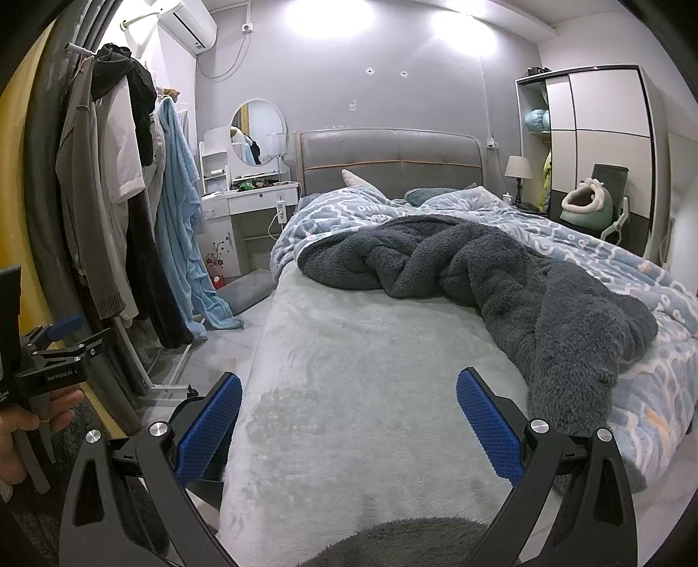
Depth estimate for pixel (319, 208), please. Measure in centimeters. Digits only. 120.2
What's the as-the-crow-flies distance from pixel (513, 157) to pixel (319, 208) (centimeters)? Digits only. 194.7
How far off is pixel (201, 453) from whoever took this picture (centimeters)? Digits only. 6.8
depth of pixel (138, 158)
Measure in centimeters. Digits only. 47.7
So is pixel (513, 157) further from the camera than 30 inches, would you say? Yes
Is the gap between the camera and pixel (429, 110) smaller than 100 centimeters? No
